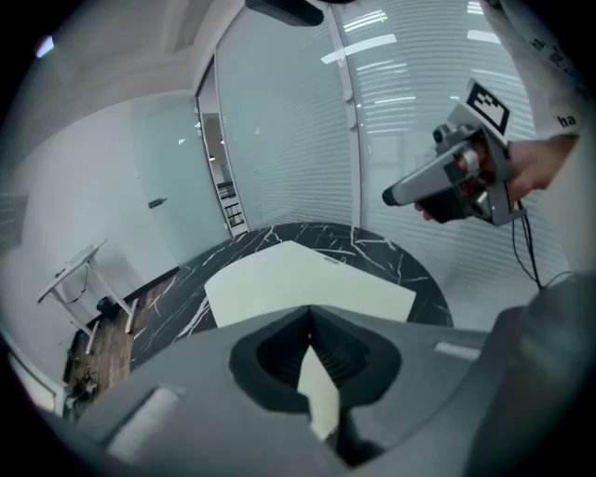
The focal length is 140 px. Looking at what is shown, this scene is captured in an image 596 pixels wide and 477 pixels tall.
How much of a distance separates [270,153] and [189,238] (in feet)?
5.475

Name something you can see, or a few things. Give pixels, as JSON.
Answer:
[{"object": "blinds", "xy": [410, 113]}]

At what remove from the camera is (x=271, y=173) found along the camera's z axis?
784 millimetres

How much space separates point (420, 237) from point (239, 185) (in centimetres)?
127.0

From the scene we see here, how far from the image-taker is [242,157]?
0.914m

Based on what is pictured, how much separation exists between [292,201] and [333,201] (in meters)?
0.262

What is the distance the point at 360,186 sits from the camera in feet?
1.567

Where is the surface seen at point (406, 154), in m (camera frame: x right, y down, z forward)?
(0.315, -0.254, 0.338)

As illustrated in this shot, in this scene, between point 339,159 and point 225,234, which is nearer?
point 339,159

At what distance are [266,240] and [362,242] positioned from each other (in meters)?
0.358

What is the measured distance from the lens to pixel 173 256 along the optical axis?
1440 millimetres

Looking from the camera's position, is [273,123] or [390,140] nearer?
[390,140]

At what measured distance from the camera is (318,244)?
18.61 inches

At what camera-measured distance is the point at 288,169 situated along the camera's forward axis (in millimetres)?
683

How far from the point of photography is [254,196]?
102.0 centimetres

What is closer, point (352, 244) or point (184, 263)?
point (352, 244)

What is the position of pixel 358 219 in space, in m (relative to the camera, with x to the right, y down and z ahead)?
(0.218, -0.069, 0.532)

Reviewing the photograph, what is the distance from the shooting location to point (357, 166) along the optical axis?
0.447m
